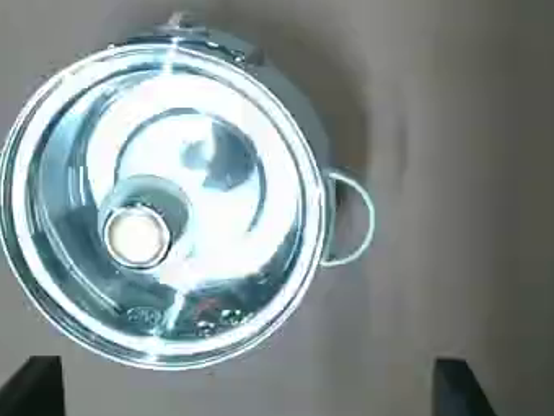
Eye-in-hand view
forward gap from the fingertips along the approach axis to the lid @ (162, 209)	25.9 cm
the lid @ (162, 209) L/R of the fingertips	left
